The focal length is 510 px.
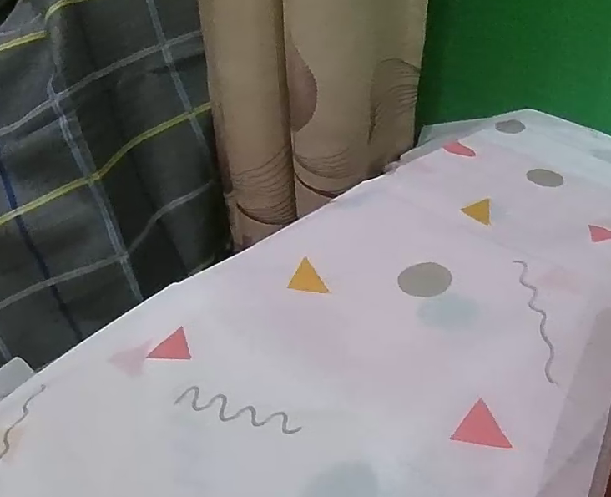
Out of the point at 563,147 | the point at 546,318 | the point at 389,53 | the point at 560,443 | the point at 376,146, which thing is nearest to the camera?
the point at 560,443

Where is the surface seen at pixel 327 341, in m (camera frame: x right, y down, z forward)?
(0.011, 0.048, 0.264)

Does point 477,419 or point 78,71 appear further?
point 78,71

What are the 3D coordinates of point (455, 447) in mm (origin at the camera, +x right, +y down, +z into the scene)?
(63, 83, 199)

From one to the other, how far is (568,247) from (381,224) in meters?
0.127

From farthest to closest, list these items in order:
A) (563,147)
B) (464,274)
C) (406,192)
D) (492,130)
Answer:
(492,130) → (563,147) → (406,192) → (464,274)

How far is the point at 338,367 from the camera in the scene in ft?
0.808

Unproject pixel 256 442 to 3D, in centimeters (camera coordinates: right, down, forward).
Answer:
(-2.3, 8.5, 21.7)

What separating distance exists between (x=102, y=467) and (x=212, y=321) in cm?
10.5

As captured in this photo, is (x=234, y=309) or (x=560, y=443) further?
(x=234, y=309)

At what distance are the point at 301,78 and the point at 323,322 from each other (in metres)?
0.237

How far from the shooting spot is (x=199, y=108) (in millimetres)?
690

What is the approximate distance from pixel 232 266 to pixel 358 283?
0.083 m

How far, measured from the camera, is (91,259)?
608mm

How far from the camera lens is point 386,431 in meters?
0.211

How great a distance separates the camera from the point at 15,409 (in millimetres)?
249

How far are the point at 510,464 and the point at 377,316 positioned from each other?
0.362 feet

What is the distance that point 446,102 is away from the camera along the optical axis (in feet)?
2.050

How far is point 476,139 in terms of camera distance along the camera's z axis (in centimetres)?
45.9

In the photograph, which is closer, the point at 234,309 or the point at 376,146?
the point at 234,309

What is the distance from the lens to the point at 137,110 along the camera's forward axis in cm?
64.0

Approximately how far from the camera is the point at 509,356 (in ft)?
0.775

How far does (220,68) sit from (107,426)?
325 mm
